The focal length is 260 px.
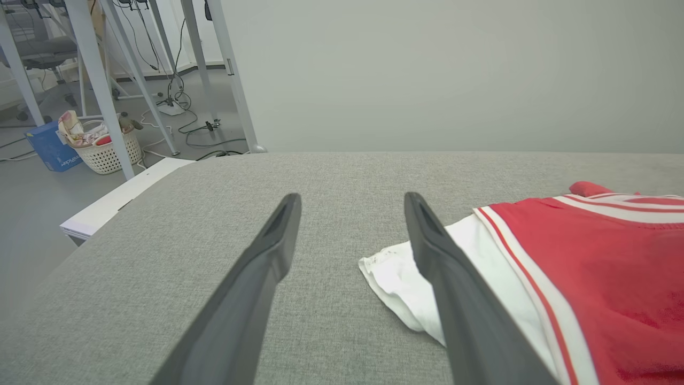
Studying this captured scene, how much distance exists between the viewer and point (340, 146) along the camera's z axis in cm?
63.9

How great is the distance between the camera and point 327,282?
19.9 centimetres

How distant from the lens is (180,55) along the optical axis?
7.752 feet

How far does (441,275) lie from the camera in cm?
7.2

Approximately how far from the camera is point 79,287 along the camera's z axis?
219 mm

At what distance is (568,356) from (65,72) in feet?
9.22

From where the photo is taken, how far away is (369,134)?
0.61 meters

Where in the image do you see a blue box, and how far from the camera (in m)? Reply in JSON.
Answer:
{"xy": [51, 147], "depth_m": 1.070}

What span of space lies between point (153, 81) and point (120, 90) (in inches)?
15.54

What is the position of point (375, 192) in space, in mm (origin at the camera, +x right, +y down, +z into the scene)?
(39, 10, 286)

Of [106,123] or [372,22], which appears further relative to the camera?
[106,123]

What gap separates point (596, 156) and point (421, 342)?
0.38 metres

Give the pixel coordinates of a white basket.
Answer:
(110, 152)

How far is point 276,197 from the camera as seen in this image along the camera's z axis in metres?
0.29

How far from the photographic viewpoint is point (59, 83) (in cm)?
178.8

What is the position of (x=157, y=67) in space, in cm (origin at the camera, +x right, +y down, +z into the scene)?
(-161.5, -103.0, 224.6)

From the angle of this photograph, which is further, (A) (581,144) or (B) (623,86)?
(A) (581,144)

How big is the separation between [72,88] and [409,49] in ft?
8.38

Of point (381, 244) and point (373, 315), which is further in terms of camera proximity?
point (381, 244)
